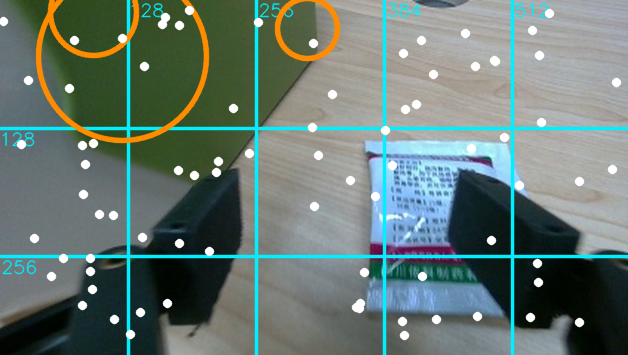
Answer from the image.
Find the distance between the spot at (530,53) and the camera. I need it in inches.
8.2 inches
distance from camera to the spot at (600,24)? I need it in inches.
8.8 inches
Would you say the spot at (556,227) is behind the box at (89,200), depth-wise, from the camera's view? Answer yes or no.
No
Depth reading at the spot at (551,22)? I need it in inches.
8.9 inches
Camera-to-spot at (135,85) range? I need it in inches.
3.9 inches
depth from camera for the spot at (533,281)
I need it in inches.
2.6 inches
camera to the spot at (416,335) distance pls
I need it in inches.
4.5 inches
